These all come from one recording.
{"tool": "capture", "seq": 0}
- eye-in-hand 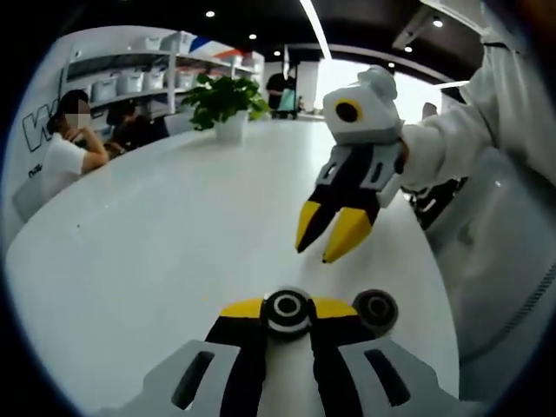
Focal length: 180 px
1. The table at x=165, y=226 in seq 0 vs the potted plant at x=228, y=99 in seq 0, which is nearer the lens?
The table.
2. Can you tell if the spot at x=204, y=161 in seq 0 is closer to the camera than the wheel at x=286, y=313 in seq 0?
No.
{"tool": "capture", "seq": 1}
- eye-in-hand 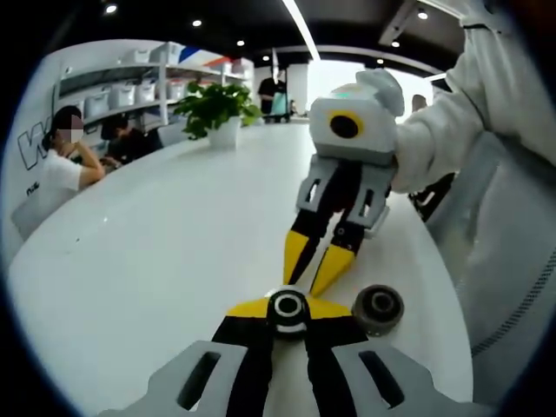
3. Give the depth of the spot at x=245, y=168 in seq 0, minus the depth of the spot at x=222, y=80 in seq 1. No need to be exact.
-217 cm.
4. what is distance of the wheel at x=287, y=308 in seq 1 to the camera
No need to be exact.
12 cm.
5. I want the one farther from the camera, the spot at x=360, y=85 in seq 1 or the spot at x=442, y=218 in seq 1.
The spot at x=442, y=218 in seq 1.
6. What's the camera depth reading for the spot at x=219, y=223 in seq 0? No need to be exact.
23 cm.
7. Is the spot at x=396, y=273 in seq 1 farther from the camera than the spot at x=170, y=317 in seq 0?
Yes.
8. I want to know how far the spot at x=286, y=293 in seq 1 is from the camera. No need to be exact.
13 cm.
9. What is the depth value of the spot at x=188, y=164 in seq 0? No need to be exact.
44 cm.
